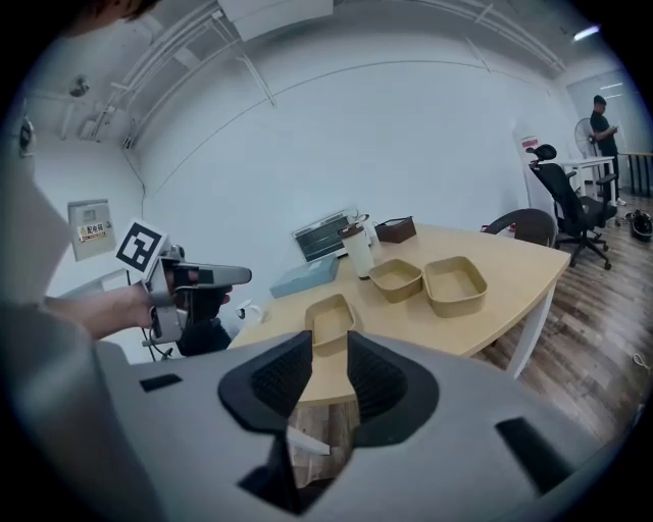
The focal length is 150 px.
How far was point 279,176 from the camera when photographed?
104.8 cm

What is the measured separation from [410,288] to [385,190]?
3.062 feet

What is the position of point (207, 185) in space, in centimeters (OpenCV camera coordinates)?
(-105.9, -63.2, 108.0)

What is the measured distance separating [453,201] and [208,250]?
2201 mm

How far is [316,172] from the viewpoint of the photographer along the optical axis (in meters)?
1.03

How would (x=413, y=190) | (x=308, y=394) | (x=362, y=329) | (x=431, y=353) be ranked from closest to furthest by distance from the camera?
(x=431, y=353) < (x=308, y=394) < (x=362, y=329) < (x=413, y=190)

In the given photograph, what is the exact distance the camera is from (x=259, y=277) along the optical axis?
125.5 centimetres

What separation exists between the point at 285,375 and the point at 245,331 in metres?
0.57

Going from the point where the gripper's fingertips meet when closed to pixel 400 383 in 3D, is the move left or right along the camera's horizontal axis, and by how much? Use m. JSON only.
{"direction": "right", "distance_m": 0.039}

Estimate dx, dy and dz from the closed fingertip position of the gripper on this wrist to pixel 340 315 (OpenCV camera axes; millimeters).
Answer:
(39, 103, 285)

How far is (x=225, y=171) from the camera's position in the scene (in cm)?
104.8

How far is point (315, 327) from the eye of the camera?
1.274 ft

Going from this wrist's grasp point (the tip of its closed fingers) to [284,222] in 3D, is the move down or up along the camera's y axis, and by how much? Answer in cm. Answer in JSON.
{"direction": "up", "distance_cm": 31.1}

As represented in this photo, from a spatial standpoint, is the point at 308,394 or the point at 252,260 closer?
the point at 308,394

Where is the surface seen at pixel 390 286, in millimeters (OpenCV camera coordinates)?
(176, 86, 414)

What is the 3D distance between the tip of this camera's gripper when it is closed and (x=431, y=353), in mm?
74

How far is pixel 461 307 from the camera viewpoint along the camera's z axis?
21.8 centimetres

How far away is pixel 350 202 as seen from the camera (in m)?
1.07

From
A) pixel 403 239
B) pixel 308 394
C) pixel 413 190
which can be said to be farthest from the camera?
pixel 413 190

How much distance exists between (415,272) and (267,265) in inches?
43.99

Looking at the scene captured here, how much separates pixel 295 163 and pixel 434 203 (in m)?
1.11

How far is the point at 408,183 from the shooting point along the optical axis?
1021 millimetres

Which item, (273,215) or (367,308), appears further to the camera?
(273,215)

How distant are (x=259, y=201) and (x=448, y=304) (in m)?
1.25

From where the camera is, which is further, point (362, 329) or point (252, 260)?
point (252, 260)

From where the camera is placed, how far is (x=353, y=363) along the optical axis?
0.311ft

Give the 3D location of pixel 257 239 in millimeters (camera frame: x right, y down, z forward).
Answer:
(-566, -142, 1172)
